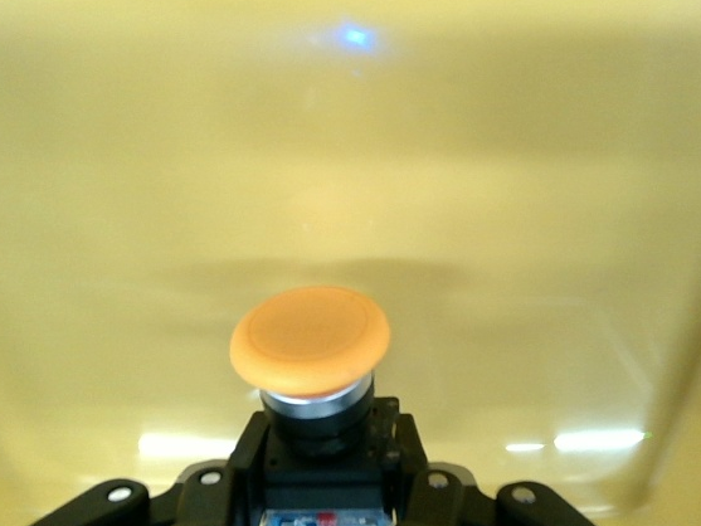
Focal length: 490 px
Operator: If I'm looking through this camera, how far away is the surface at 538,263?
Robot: 16.0 cm
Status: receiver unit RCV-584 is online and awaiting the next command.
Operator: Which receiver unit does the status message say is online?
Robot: RCV-584
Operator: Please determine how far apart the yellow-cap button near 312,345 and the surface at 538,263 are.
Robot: 8.3 cm
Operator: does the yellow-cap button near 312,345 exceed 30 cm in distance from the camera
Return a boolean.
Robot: False
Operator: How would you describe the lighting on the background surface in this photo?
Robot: Bright, with glossy reflections
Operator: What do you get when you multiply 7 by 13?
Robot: Multiplying 7 by 13 gives 91.
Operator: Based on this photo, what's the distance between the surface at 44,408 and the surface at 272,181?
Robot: 13.9 cm
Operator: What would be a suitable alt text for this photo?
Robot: A rounded orange cap on a black base sits between black gripper parts in front of a glossy yellow surface.
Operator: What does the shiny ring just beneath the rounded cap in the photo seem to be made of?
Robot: It seems to be made of silvery metal.
